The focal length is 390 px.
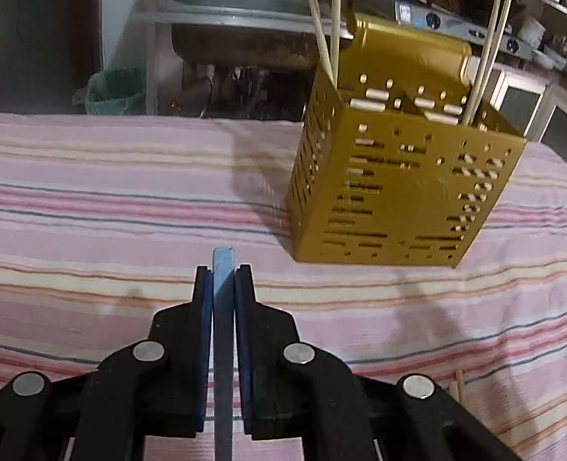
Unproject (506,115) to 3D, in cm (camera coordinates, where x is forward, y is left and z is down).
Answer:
(128.7, -89.2, -40.9)

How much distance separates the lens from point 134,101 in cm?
108.8

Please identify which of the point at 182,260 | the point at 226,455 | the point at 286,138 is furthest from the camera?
the point at 286,138

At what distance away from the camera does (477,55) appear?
3.535 feet

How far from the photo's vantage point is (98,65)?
1322mm

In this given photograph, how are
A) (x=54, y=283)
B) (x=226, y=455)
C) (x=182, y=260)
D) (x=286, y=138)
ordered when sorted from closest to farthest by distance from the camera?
(x=226, y=455) → (x=54, y=283) → (x=182, y=260) → (x=286, y=138)

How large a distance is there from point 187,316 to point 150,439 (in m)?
0.132

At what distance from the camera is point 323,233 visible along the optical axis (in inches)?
10.81

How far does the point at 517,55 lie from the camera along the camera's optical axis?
1.160 metres

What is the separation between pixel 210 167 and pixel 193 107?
1.117 m

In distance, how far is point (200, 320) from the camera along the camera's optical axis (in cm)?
8.7

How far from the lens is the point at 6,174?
275 mm

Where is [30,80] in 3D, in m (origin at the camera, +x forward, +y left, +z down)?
(1.268, 1.044, -0.613)

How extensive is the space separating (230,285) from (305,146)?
193 millimetres

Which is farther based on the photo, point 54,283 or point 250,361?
point 54,283

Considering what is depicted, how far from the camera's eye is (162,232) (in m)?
0.277

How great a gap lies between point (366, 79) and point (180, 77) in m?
1.003

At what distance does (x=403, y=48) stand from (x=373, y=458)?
277 millimetres

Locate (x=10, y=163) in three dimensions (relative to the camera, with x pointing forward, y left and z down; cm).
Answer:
(28.5, 24.8, -5.6)

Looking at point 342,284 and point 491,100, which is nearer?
point 342,284

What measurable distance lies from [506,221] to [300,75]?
3.112ft

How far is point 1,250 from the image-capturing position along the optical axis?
0.223 m

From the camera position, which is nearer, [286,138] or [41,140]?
[41,140]
